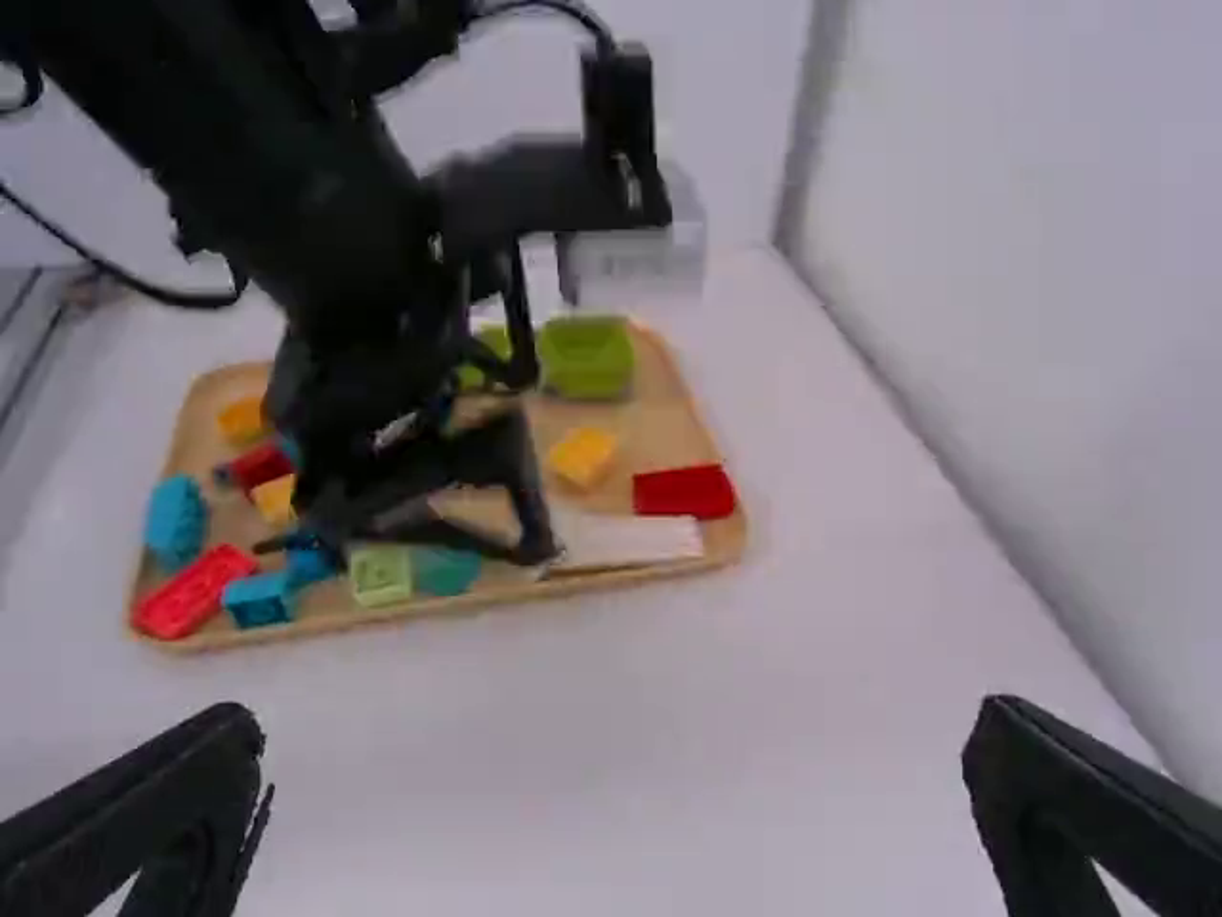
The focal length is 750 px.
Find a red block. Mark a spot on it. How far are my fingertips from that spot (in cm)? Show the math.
Where the fingertips would meet: at (618, 742), depth ≈ 9.5 cm
Red block: at (684, 493), depth ≈ 49.9 cm
Forward = object depth - fingertip depth = 49.9 - 9.5 = 40.4 cm
Right of the fingertips ≈ 4.6 cm
Down from the fingertips ≈ -1.7 cm
Total distance = √(forward² + right² + down²) = √(40.4² + 4.6² + (-1.7)²) = 40.7 cm
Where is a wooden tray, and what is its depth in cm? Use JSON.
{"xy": [424, 608], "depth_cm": 44.1}
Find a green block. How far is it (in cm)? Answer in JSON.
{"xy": [587, 358], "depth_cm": 60.4}
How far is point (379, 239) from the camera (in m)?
0.21
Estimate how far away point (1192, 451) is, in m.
0.39
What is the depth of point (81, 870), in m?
0.07
